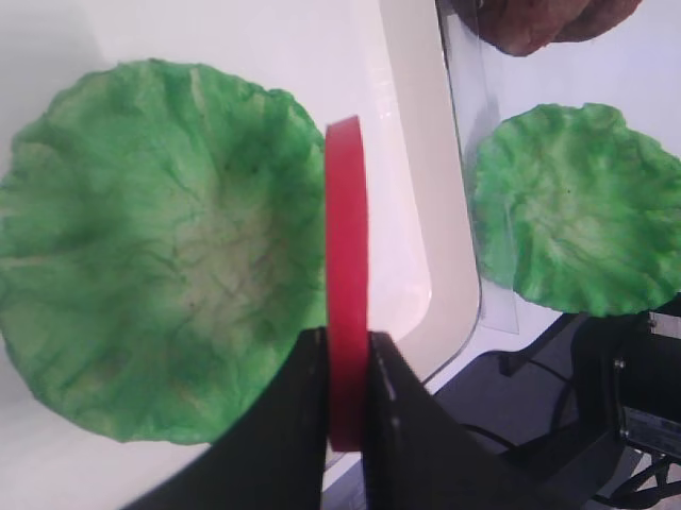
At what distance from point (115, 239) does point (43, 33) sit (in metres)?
0.06

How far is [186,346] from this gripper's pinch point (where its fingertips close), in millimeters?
68

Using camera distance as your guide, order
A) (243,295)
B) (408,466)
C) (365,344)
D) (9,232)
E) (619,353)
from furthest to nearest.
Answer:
(619,353)
(243,295)
(9,232)
(365,344)
(408,466)

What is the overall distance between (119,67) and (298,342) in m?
0.09

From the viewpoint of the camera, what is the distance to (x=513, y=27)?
221 millimetres

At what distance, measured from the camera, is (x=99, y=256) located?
14.7cm

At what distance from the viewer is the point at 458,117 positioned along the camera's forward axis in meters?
0.26

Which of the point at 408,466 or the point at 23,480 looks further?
the point at 23,480

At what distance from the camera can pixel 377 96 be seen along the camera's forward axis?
23.9 cm

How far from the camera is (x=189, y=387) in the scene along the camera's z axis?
16.7 centimetres

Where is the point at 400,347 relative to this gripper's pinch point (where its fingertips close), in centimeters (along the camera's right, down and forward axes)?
(2.9, 3.2, 14.7)

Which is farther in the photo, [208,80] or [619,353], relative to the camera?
[619,353]

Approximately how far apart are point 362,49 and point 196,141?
0.333 feet

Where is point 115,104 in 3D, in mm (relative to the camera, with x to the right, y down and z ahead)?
(-62, -35, 143)

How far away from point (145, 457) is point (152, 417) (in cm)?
3.2

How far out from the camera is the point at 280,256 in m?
0.19

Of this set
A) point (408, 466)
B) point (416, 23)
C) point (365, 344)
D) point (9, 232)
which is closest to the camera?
point (408, 466)

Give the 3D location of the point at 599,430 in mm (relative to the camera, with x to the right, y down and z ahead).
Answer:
(226, 175, 461)

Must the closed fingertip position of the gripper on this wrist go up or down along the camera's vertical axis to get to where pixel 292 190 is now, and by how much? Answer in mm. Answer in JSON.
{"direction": "up", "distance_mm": 43}

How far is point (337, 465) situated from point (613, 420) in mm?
335

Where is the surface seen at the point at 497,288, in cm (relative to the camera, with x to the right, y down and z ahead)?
(8.6, 3.2, 28.9)

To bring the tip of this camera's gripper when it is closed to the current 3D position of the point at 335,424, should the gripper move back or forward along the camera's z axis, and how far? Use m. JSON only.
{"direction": "back", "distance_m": 0.018}

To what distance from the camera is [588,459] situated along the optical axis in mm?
456

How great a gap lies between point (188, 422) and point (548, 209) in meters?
0.21

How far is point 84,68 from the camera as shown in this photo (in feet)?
0.51

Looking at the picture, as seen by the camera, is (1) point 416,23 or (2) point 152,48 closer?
(2) point 152,48

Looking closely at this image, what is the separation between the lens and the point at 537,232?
295 mm
